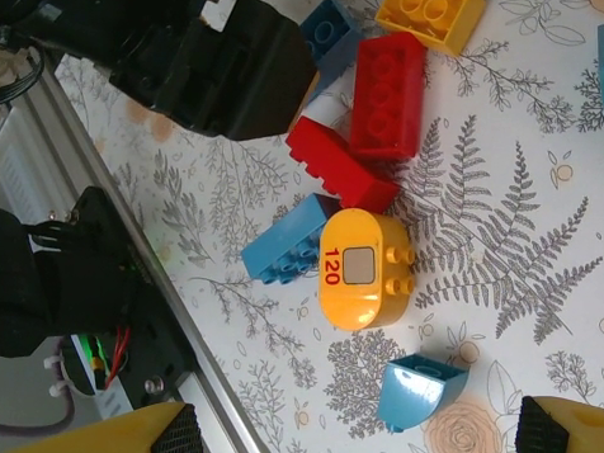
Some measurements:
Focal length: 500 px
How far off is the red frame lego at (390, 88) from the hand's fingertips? Approx. 0.206 metres
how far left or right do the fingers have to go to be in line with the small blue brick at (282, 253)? Left by 0.040 metres
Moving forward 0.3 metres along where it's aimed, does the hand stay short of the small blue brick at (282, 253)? No
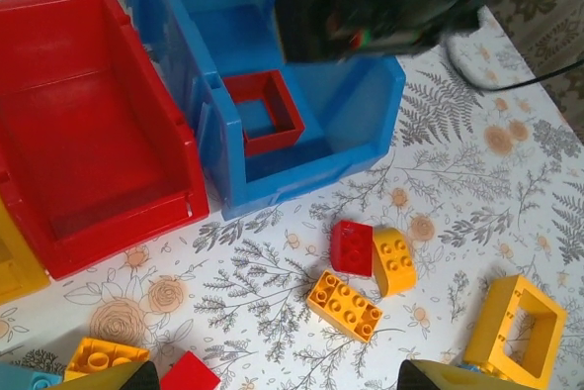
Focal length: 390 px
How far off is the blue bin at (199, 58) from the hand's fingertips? Approx. 0.218 metres
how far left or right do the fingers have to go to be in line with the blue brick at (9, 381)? Left by 0.167 metres
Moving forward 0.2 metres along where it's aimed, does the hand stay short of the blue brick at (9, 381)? No
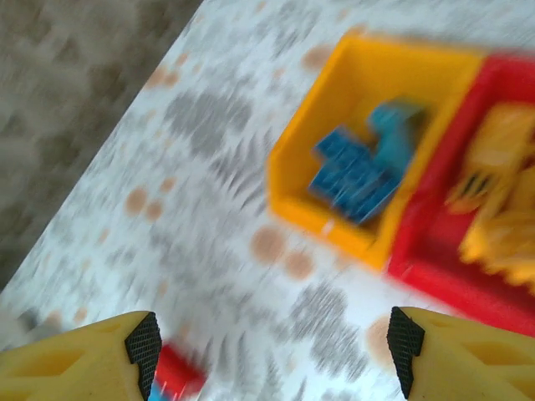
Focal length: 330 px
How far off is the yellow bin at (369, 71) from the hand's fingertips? Approx. 0.287 metres
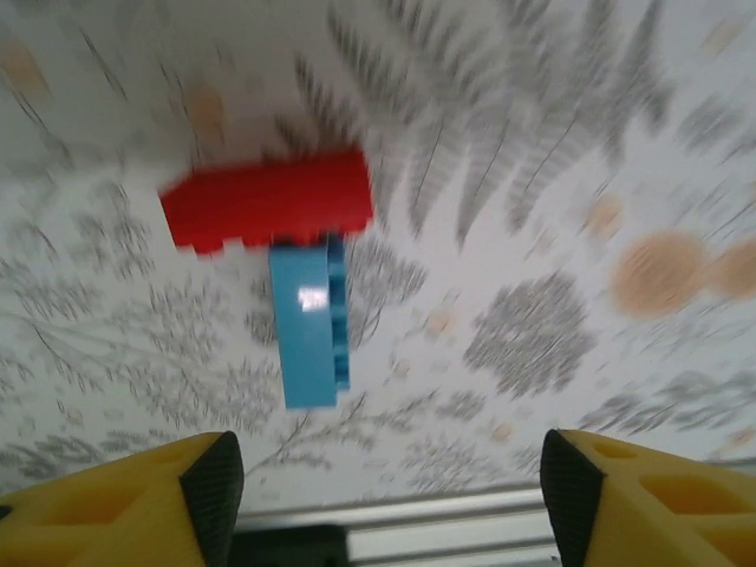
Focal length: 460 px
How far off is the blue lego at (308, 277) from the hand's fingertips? Approx. 0.073 metres
